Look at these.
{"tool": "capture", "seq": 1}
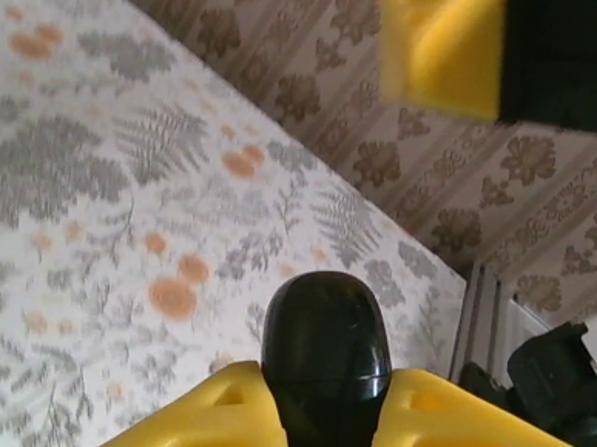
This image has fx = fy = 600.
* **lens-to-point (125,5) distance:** 0.76 m
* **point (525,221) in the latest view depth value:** 0.77 m
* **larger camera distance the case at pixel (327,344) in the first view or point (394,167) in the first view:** Point (394,167) in the first view
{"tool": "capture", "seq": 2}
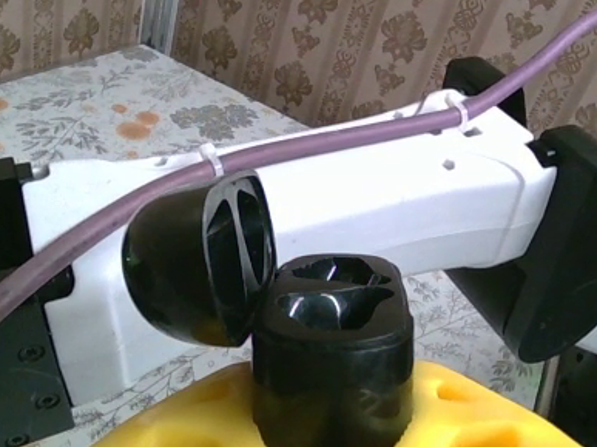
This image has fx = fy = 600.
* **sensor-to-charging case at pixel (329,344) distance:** 0.07 m
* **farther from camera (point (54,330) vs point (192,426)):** Point (54,330)
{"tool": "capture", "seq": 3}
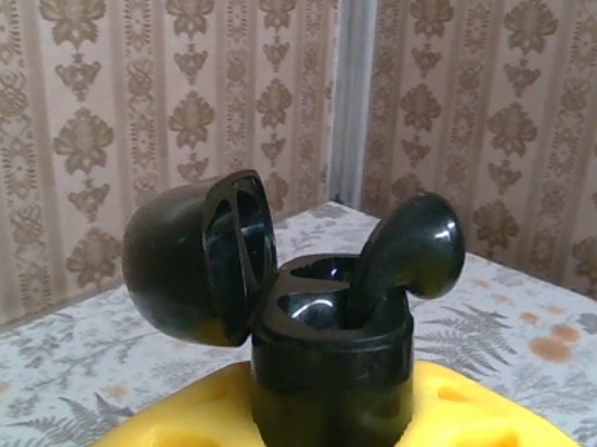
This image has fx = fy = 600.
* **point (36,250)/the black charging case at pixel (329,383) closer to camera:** The black charging case at pixel (329,383)
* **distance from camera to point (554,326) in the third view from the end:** 0.82 m
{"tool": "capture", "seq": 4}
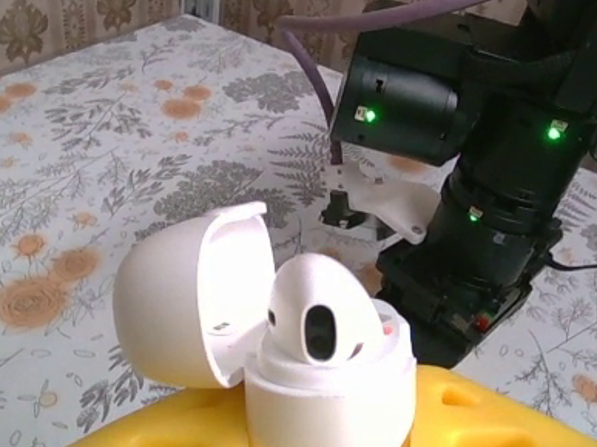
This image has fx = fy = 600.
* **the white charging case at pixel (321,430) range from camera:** 0.07 m
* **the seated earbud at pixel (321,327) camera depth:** 0.07 m
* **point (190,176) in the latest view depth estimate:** 0.53 m
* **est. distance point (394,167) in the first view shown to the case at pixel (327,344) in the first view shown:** 0.73 m
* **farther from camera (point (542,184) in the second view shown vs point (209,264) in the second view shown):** Point (542,184) in the second view shown
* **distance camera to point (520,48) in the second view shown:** 0.74 m
